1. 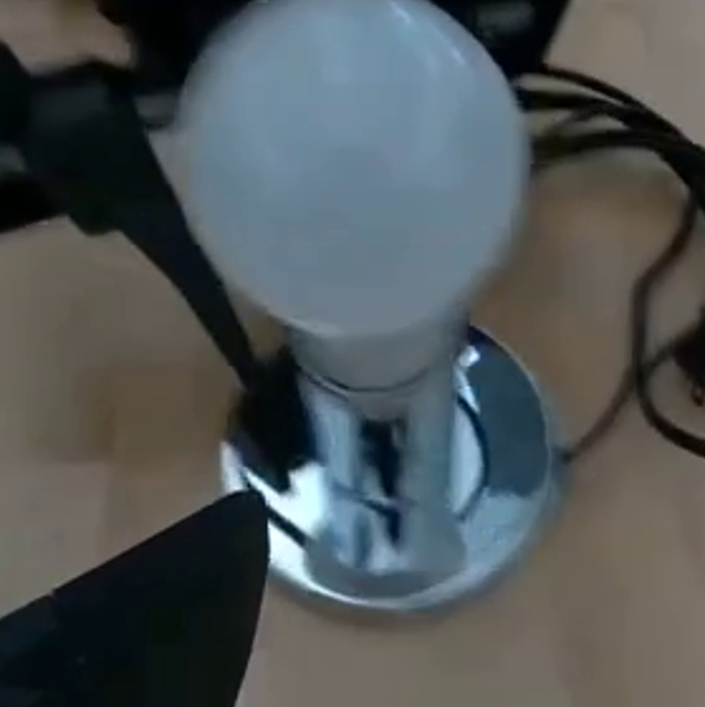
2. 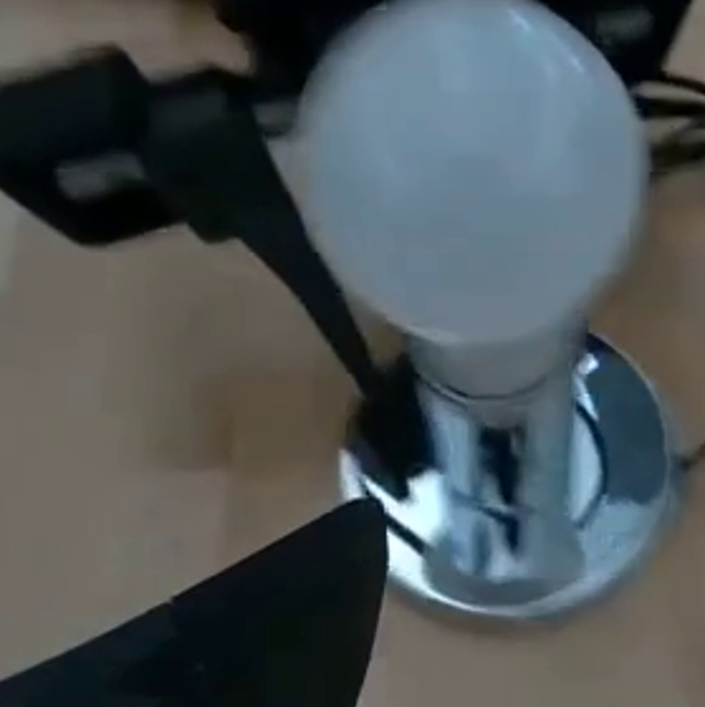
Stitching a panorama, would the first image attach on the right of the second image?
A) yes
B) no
A
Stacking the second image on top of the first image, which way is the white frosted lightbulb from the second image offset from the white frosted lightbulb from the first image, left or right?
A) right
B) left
A
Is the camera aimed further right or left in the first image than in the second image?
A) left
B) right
B
